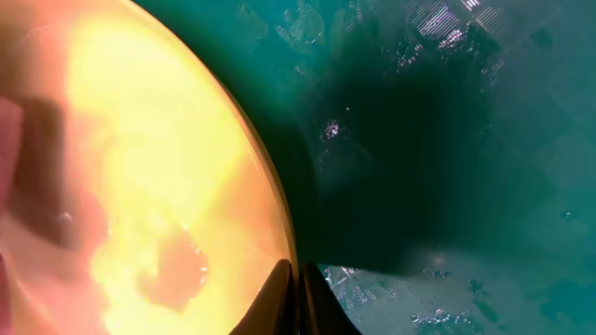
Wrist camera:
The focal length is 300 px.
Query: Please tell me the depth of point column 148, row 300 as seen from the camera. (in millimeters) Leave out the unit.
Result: 130
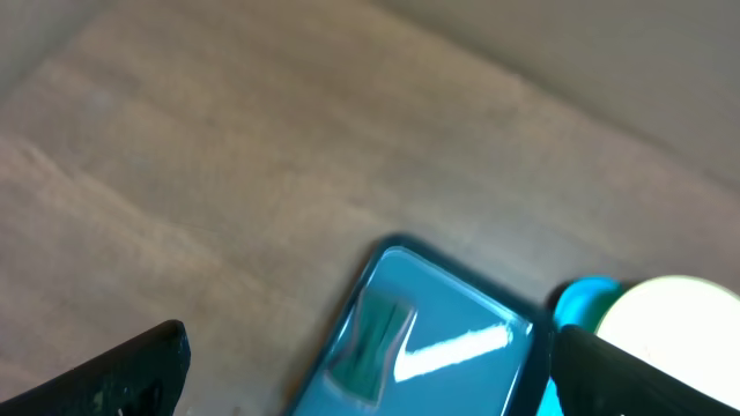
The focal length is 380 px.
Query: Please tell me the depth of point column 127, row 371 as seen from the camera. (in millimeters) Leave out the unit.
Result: 72
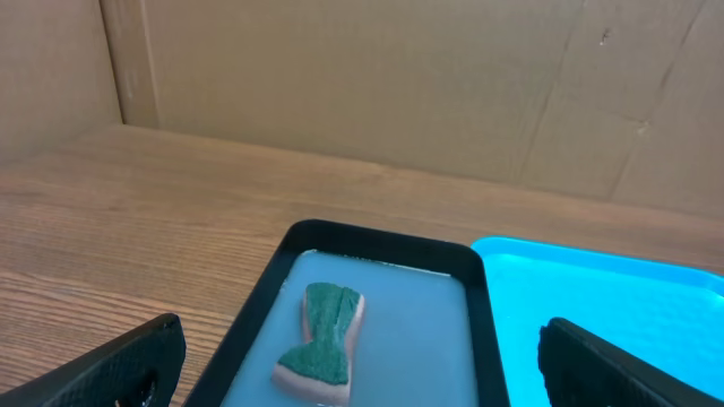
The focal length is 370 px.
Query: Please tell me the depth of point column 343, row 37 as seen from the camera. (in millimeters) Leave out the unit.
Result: 557
